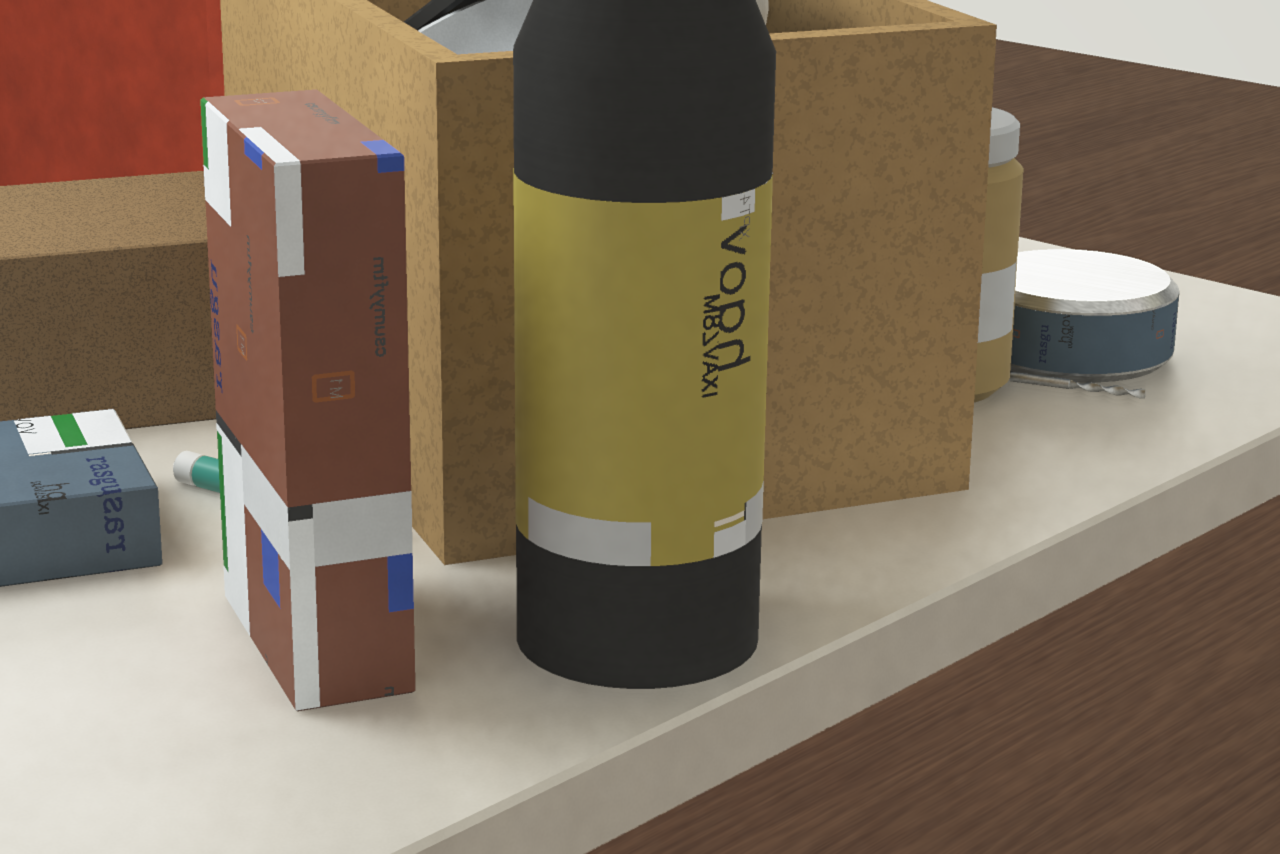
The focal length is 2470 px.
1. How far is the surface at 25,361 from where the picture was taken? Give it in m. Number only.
0.926
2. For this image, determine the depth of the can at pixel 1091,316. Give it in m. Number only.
1.002
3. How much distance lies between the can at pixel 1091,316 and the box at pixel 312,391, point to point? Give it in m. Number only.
0.415
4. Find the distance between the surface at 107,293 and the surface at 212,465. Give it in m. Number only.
0.092
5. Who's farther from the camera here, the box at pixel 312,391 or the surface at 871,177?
surface at 871,177
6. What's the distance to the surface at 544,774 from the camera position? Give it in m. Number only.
0.689
